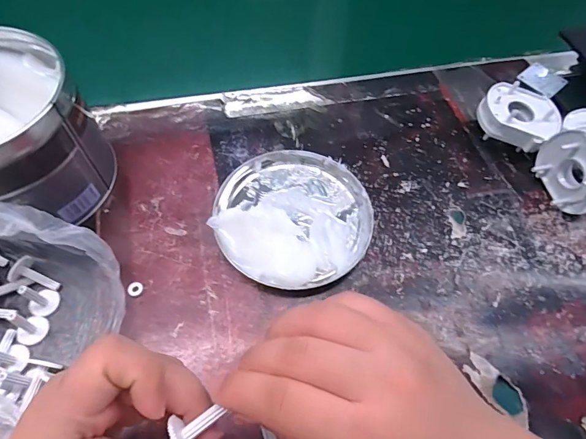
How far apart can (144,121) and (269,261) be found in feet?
0.653

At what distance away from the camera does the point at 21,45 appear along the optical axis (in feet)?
0.937

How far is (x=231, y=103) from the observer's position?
1.297 ft

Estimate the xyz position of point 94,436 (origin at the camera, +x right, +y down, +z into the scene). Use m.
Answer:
(-0.080, 0.088, 0.156)

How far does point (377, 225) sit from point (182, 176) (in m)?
0.178

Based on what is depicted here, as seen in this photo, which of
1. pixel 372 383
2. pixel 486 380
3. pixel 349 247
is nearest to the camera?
pixel 372 383

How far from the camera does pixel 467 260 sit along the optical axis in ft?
1.032

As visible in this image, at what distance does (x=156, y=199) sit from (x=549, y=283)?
32.9 cm

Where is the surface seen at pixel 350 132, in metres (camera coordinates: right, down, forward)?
(0.057, -0.086, 0.382)

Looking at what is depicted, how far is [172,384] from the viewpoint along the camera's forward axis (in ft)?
0.554

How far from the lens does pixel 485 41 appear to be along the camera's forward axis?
0.522 m

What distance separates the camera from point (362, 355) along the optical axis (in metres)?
0.149

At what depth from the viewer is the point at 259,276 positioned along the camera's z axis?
11.45 inches

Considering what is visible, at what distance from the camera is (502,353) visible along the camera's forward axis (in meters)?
0.279

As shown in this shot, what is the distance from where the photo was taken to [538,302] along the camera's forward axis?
11.80 inches

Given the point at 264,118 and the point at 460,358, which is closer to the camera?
the point at 460,358

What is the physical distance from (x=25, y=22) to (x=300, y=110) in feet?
1.862

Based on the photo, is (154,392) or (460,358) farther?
(460,358)

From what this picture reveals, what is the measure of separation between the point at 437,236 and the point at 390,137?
0.370ft

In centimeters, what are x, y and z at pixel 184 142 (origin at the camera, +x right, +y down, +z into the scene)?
(-10.2, -7.2, 36.5)

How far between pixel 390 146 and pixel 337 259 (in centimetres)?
13.4

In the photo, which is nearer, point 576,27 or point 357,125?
point 357,125

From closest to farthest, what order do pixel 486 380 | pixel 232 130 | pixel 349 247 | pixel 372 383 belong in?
pixel 372 383 → pixel 486 380 → pixel 349 247 → pixel 232 130
